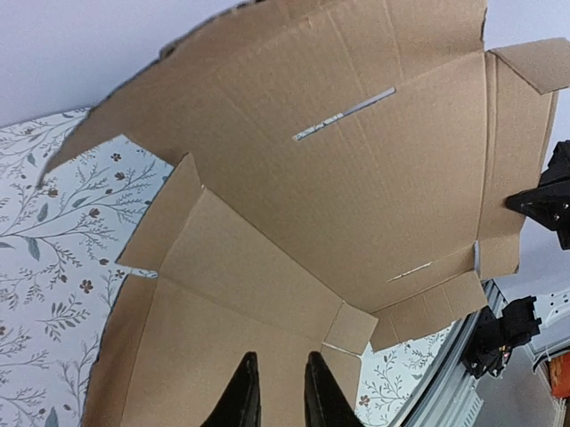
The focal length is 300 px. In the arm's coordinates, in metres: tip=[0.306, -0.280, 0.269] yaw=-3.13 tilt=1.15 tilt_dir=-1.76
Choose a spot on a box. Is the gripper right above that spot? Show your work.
Box: at (349, 140)
Going straight down, the gripper lands at: (208, 386)
Gap right in the image: about 0.034 m
Gap up in the image: about 0.121 m
Image right, in the arm's axes = (cos(yaw), sin(yaw)) = (cos(-3.13), sin(-3.13)) = (-1.000, -0.012)
Image up, in the arm's axes = (-sin(yaw), cos(yaw)) = (0.012, -1.000)
Move = gap right * image right + gap up * image up = 0.034 * (-1.000, -0.012) + 0.121 * (0.012, -1.000) = (-0.033, -0.121) m
Target = tip + move = (0.306, -0.280) + (-0.033, -0.121) = (0.273, -0.401) m
Length of the move = sqrt((-0.033)^2 + (-0.121)^2) = 0.125 m
Lined up (within 0.02 m)? 0.125 >= 0.02, so no
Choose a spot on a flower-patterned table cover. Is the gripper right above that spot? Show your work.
Flower-patterned table cover: at (66, 227)
Going straight down, the gripper lands at: (208, 386)
Gap right in the image: about -0.191 m
Gap up in the image: about 0.169 m
Image right, in the arm's axes = (cos(yaw), sin(yaw)) = (cos(-3.13), sin(-3.13)) = (-1.000, -0.012)
Image up, in the arm's axes = (-sin(yaw), cos(yaw)) = (0.012, -1.000)
Move = gap right * image right + gap up * image up = -0.191 * (-1.000, -0.012) + 0.169 * (0.012, -1.000) = (0.193, -0.167) m
Target = tip + move = (0.306, -0.280) + (0.193, -0.167) = (0.499, -0.447) m
Length of the move = sqrt(0.193^2 + (-0.167)^2) = 0.255 m
Lined up (within 0.02 m)? 0.255 >= 0.02, so no
